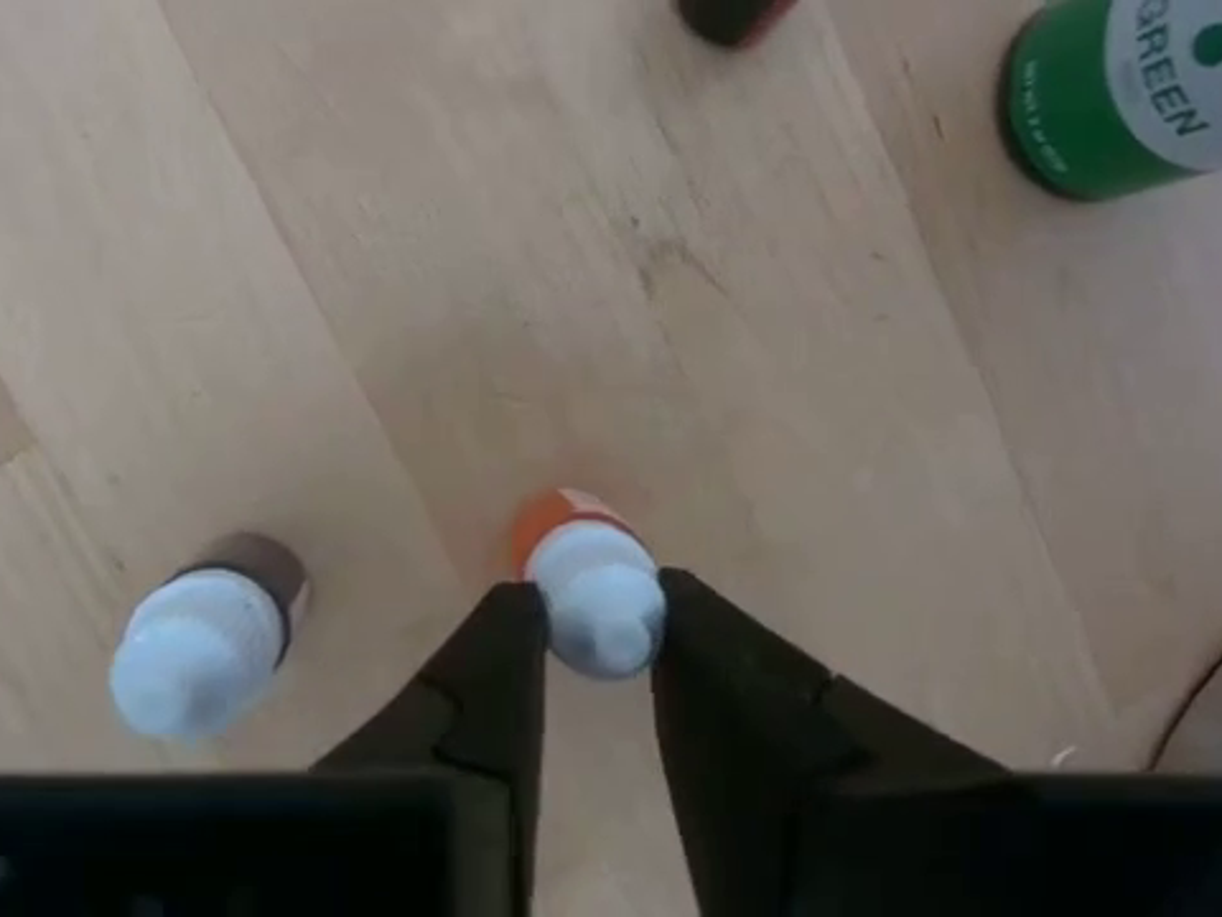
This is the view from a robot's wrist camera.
(1) If tape were laid horizontally from the left edge of the picture, which would it reach using less tape, the white cap at (x=197, y=653) or the green bottle at (x=1159, y=87)?
[A] the green bottle
[B] the white cap
Solution: [B]
(2) Which way should the camera turn, left or right, for the green bottle at (x=1159, y=87) to leave the frame before whatever is at the centre of the current view does?
[A] right
[B] left
Solution: [B]
